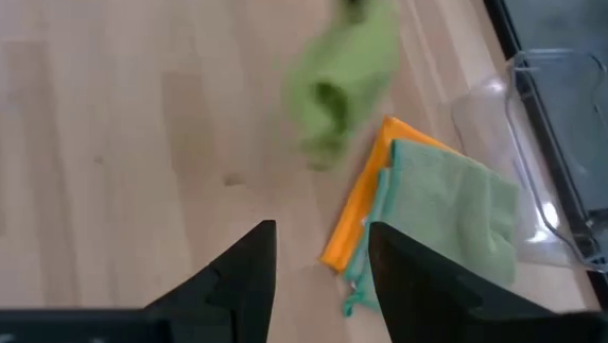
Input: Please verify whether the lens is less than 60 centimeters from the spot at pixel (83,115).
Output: Yep.
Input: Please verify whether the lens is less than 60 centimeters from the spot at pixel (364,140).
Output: Yep.
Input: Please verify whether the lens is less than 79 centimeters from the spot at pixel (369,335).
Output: Yep.
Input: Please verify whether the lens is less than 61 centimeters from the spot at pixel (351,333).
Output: Yep.
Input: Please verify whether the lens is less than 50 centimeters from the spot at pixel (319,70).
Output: Yep.
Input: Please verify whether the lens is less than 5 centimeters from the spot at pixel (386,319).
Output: Nope.
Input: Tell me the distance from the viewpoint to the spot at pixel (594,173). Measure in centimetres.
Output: 52.7 centimeters.
